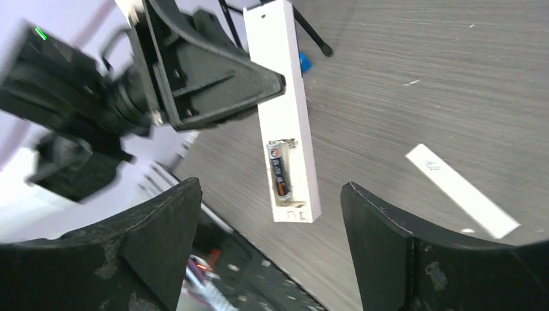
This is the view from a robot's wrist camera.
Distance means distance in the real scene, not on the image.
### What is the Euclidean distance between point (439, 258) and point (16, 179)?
0.351 m

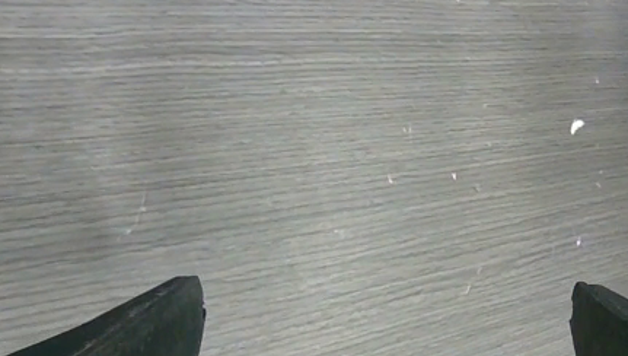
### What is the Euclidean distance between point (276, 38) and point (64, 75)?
0.074 m

